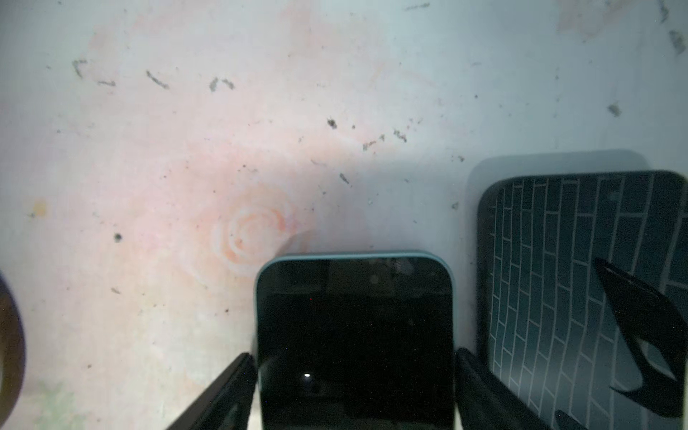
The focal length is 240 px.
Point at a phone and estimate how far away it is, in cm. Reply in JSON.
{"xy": [354, 357], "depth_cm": 8.7}
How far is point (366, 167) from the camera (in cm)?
9.4
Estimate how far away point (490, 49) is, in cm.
9.1
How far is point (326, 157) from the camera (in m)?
0.094
